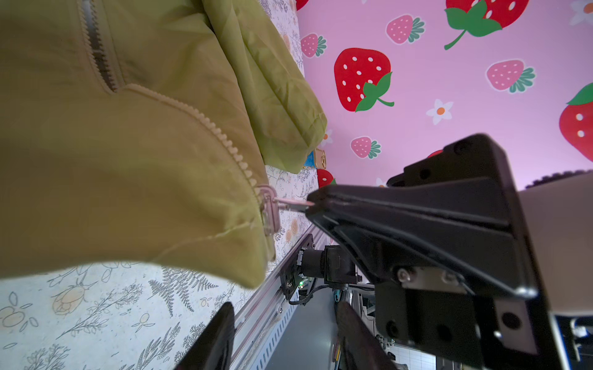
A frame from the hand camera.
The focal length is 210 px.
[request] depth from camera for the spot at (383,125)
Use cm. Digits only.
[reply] 66
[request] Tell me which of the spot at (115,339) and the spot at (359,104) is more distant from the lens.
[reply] spot at (359,104)
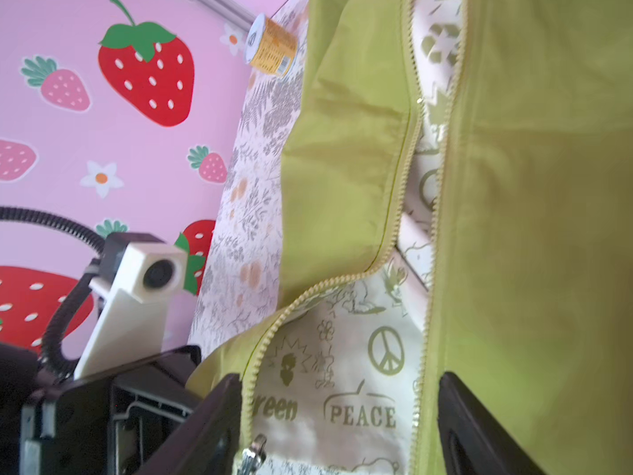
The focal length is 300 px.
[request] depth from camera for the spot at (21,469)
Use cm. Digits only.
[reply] 17
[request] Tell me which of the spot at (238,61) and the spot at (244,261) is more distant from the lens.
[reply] spot at (238,61)
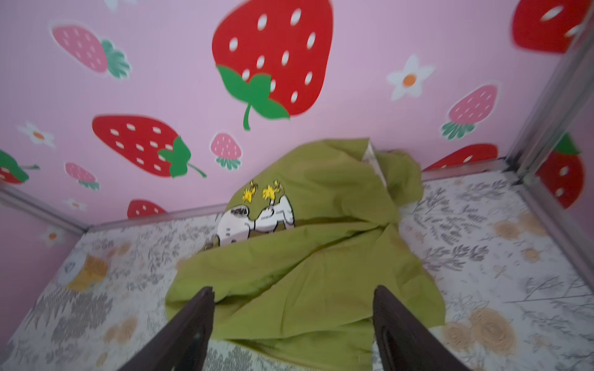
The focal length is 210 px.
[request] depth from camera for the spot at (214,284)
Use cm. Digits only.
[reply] 34
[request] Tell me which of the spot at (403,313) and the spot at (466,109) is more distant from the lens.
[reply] spot at (466,109)
